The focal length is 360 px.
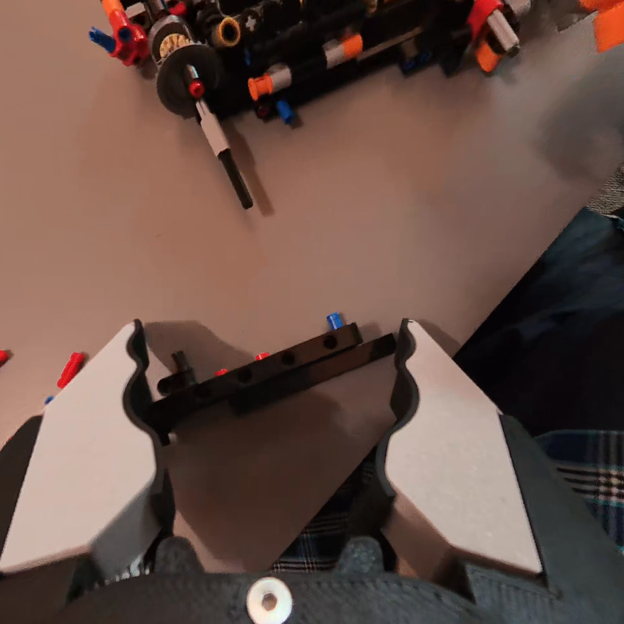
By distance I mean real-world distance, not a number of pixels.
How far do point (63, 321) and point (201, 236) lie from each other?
0.227 ft

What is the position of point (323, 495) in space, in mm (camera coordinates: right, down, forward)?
(4, 75, 137)

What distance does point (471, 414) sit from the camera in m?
0.088

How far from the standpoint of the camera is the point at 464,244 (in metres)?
0.165

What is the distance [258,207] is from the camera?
16.1 cm

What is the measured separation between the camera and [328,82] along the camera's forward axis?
0.556 ft

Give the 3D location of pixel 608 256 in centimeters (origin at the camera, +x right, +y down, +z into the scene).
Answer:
(19.4, -3.3, 27.0)

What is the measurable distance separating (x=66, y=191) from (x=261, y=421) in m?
0.132

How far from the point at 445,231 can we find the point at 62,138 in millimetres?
175

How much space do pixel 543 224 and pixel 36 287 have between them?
219 mm

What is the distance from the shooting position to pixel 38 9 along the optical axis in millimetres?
172

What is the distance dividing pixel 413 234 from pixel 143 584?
15.4 centimetres

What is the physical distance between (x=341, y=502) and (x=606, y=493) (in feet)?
0.293

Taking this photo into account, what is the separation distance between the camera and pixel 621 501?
0.122 metres

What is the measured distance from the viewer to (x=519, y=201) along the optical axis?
17.1 cm

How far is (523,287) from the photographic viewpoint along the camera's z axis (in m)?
0.253

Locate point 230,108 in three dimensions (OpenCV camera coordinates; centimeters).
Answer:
(-3.7, -8.7, 16.4)

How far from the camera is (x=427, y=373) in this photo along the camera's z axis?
4.03 inches
